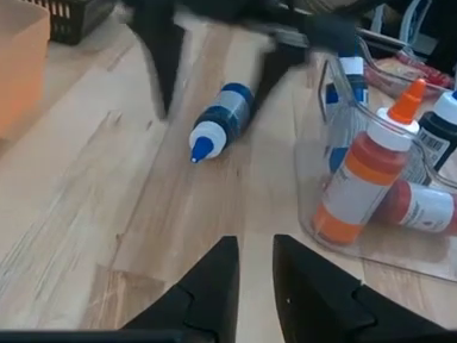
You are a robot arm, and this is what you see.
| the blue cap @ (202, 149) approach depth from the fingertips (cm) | 20.1 |
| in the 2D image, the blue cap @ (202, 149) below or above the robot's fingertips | above |
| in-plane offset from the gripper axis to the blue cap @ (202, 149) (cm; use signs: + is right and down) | [-2.7, 2.3] |
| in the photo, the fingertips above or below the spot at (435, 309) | above |
